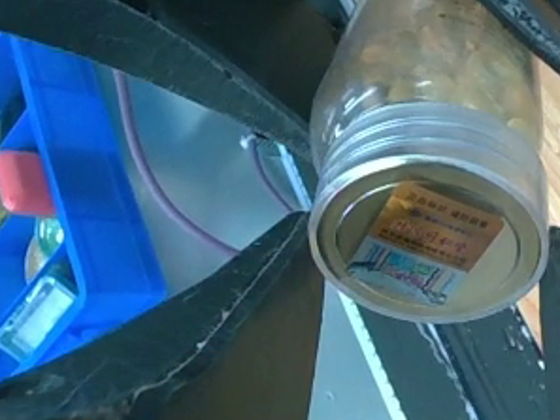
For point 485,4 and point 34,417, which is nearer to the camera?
point 34,417

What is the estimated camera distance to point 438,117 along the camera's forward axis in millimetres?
124

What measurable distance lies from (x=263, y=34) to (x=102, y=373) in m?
0.14

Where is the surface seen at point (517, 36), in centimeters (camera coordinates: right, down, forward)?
(5.2, -3.8, 17.0)

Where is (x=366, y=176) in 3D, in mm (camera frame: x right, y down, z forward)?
(13, -5, 122)

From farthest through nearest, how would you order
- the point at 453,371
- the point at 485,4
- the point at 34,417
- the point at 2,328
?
the point at 2,328
the point at 453,371
the point at 485,4
the point at 34,417

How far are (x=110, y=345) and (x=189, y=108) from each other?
0.71m

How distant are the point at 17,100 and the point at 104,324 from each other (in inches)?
12.13

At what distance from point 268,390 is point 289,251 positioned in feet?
0.08

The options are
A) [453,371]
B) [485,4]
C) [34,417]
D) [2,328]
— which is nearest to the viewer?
[34,417]

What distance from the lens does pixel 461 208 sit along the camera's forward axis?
0.399 feet

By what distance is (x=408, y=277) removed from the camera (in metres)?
0.14

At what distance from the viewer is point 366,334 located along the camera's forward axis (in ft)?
1.99

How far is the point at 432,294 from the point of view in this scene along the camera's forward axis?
0.14m

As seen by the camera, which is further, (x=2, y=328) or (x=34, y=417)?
(x=2, y=328)

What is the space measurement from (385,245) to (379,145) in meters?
0.02

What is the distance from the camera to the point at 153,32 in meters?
0.18

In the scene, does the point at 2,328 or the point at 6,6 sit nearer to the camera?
the point at 6,6

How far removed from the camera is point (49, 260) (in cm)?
80.6

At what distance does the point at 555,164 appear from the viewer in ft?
1.63

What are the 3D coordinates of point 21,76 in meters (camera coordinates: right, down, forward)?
(-0.248, -0.135, 0.868)

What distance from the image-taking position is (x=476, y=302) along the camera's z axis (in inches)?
5.38

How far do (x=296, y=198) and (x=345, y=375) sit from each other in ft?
0.48
